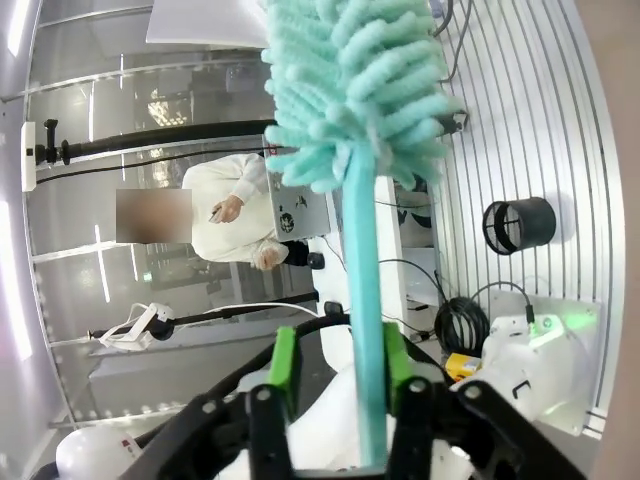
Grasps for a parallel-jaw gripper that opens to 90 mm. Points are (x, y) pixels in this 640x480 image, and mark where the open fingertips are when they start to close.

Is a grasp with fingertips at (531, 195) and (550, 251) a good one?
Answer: No

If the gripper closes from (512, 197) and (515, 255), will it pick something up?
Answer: Yes

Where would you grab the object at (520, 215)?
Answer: [[511, 197], [521, 255]]

